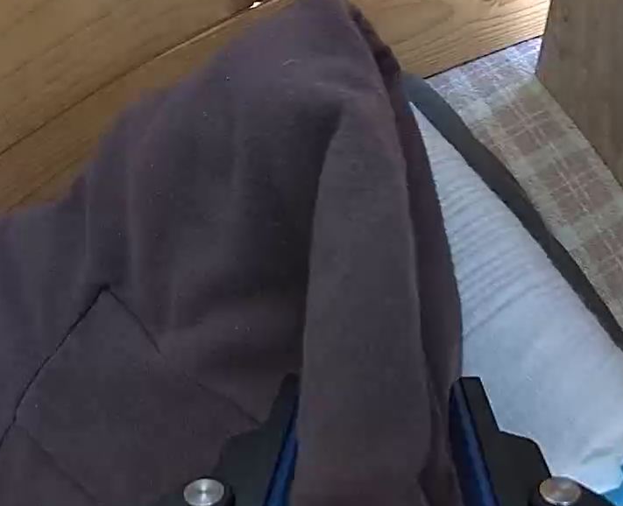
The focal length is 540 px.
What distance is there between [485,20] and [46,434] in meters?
0.338

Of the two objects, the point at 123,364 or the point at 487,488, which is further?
the point at 123,364

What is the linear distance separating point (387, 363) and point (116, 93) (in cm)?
27.6

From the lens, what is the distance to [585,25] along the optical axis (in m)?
0.248

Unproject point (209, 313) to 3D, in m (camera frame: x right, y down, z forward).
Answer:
(-0.032, 0.019, 0.168)

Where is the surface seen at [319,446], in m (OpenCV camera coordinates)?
(0.001, 0.038, 0.102)

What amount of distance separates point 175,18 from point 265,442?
0.864 feet

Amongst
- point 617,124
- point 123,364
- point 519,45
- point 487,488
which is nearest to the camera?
point 487,488

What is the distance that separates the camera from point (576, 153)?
30.1 centimetres

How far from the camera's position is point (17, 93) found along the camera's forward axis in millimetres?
290

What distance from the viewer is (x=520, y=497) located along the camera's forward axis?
0.077m

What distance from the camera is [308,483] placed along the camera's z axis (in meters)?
0.099

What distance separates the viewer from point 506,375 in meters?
0.147

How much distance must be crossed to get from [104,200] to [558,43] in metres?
0.264

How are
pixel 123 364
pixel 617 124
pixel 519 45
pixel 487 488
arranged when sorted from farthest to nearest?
1. pixel 519 45
2. pixel 617 124
3. pixel 123 364
4. pixel 487 488

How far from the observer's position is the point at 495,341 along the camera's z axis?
0.495ft

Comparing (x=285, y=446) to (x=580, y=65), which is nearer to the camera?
(x=285, y=446)

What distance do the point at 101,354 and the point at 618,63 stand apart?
0.274 m

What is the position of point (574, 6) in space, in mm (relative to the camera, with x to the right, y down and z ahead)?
(141, -137, 249)

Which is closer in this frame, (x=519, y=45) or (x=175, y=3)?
(x=175, y=3)

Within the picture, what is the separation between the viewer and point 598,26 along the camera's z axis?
0.237 m

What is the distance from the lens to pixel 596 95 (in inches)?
10.54

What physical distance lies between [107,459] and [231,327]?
0.217ft
